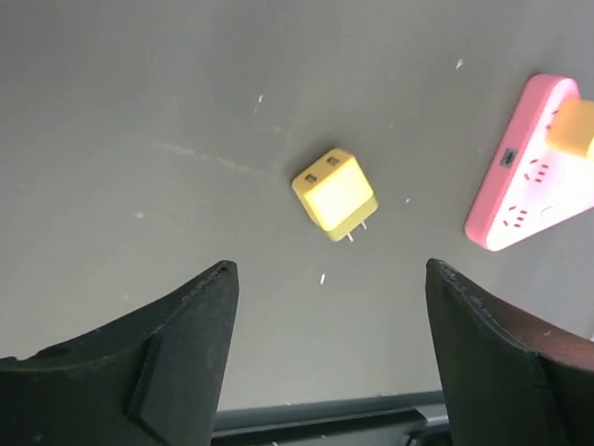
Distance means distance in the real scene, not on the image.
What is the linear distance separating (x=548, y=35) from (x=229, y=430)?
413 mm

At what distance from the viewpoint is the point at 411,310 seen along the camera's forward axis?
15.67 inches

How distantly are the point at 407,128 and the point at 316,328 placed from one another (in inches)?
6.66

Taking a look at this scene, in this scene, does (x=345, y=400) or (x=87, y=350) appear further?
(x=345, y=400)

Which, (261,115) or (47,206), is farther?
(261,115)

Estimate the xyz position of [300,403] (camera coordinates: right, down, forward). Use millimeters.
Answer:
(4, 156, 381)

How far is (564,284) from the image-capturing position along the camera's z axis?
52.3cm

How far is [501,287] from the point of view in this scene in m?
0.455

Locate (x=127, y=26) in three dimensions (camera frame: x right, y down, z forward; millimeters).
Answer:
(-79, -92, 207)

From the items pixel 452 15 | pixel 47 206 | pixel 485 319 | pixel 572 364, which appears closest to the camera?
pixel 572 364

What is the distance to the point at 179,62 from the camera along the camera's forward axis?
22.4cm

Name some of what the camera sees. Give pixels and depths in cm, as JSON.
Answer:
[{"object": "loose plug", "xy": [335, 194], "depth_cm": 27.0}]

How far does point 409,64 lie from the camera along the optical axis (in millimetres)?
288

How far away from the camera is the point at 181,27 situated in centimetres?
21.7

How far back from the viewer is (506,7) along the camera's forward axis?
306mm

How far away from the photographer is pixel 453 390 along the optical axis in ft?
0.367

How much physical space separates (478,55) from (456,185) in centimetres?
10.3

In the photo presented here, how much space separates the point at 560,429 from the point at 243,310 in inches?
10.29
